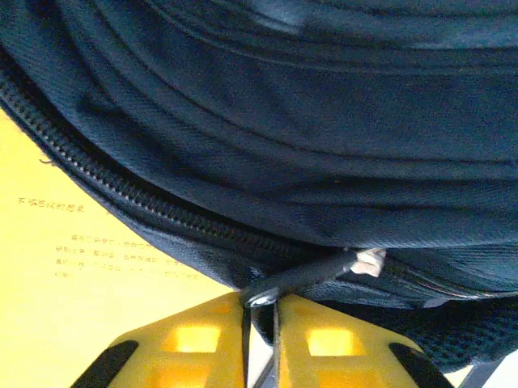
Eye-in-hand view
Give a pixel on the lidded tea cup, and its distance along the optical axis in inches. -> I can't spot any lidded tea cup.
